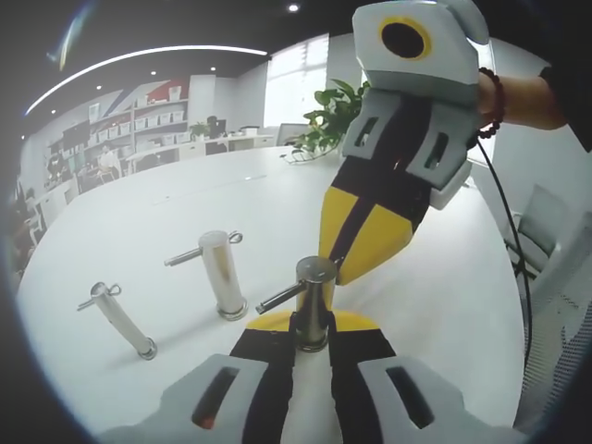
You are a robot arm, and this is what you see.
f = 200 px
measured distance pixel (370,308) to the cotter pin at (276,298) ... 98 mm
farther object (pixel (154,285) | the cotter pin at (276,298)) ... Pixel (154,285)
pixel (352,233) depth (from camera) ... 104 mm
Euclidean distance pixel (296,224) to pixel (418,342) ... 203 mm
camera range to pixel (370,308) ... 143 mm
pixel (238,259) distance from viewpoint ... 188 mm
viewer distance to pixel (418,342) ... 109 mm
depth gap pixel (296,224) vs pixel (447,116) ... 190 mm
